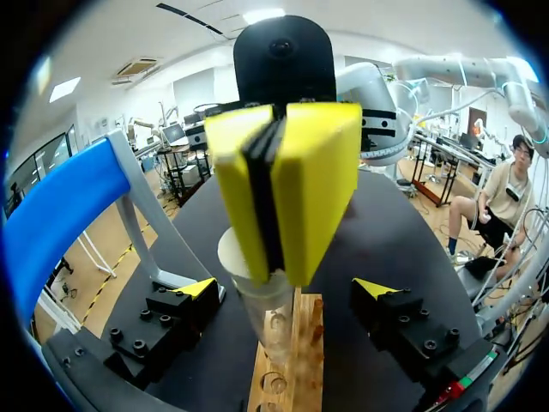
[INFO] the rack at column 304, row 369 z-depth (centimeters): 15
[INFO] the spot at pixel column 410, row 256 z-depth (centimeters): 30
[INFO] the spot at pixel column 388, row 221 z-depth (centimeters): 39
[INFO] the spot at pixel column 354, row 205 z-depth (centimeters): 45
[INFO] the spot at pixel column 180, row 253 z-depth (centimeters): 20
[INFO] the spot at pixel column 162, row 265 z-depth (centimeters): 31
